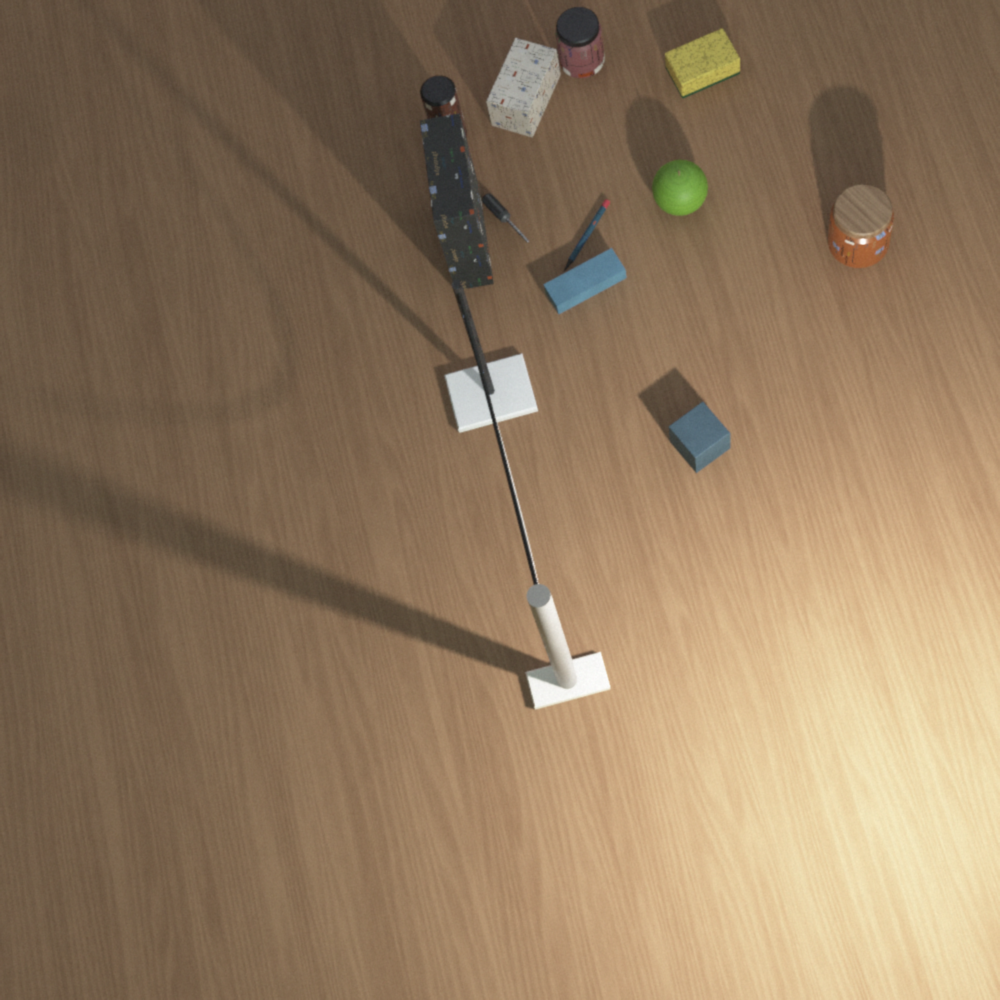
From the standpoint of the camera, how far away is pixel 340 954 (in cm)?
242.1

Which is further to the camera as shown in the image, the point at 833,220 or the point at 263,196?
the point at 263,196

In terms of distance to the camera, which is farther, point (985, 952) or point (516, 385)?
point (516, 385)

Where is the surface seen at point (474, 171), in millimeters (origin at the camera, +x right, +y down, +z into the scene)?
(-38, -488, 2723)

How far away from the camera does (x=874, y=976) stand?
233.1 cm

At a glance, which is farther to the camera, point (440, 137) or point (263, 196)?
point (263, 196)

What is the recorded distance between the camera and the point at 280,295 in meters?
2.77

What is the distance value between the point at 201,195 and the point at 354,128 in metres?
0.26

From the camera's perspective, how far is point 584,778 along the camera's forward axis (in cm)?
246.2

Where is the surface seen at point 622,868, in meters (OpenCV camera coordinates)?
(0.161, 0.485, 2.415)

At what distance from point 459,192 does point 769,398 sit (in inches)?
20.78

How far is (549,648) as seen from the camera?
229.8 centimetres

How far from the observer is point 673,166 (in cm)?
267.9

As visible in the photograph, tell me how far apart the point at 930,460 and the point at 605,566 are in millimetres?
476

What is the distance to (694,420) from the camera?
2553mm

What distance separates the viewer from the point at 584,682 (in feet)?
8.18

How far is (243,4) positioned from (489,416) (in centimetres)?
84.7

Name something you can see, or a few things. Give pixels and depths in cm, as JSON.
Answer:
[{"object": "jar", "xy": [579, 42], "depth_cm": 274.3}]
